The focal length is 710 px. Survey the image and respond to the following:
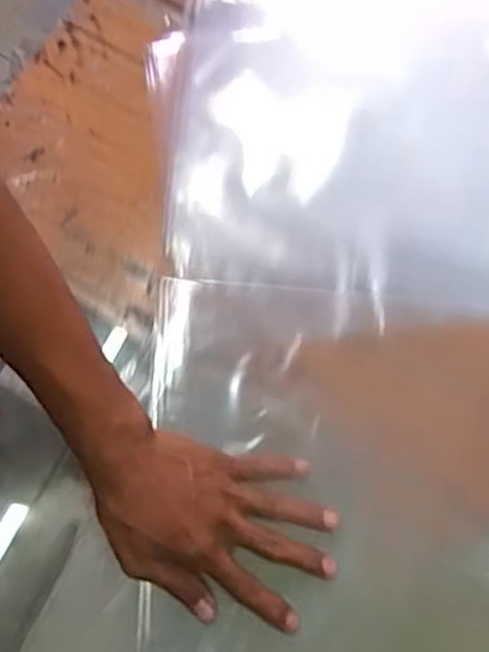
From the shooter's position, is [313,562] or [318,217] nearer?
[313,562]

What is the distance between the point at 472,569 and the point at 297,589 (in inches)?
5.21

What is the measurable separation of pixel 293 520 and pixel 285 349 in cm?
12.5

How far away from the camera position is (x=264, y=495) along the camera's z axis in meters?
0.567

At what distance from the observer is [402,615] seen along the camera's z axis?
589mm

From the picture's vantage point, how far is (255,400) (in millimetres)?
588

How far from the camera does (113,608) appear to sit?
53.9cm

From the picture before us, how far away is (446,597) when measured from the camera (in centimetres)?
59.5

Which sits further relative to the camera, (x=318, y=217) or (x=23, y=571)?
(x=318, y=217)

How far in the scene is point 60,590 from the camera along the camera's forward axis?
538 mm

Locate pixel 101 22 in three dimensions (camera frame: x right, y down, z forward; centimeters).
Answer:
(-12.9, -27.5, 60.0)

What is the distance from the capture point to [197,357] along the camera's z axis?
0.584 metres

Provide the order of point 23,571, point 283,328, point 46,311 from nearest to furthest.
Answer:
point 46,311
point 23,571
point 283,328

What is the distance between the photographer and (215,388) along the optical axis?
22.91 inches

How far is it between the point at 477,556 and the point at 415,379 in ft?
0.433

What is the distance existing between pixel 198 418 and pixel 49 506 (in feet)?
0.419

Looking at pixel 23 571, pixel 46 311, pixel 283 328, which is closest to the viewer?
pixel 46 311

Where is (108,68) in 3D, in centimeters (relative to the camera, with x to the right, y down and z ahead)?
(-12.2, -23.1, 60.4)

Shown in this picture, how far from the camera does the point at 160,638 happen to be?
1.779ft

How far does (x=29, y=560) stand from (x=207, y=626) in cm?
13.5

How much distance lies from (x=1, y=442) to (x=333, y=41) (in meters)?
0.441

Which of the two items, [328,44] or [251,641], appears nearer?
[251,641]

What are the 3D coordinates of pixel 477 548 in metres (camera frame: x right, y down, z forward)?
(0.170, 0.159, 0.601)
